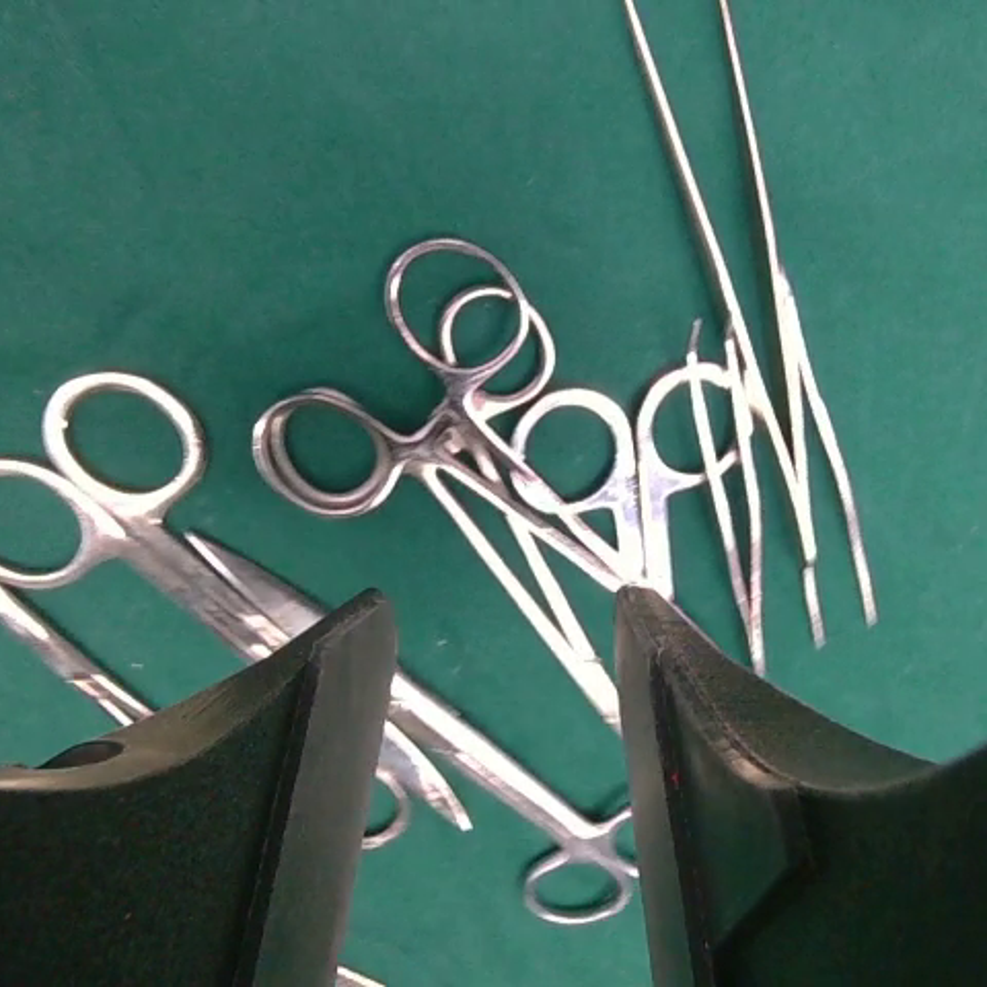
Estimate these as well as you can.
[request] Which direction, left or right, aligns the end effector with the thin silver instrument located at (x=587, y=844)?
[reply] Right for the thin silver instrument located at (x=587, y=844).
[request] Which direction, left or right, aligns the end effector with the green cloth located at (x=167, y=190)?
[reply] Left for the green cloth located at (x=167, y=190).
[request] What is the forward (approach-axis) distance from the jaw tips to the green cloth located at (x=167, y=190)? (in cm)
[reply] Around 4.7 centimetres forward.
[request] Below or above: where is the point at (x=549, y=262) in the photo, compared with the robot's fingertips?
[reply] The point at (x=549, y=262) appears above the robot's fingertips in the photo.
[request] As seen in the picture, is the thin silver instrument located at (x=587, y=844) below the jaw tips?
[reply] Yes.
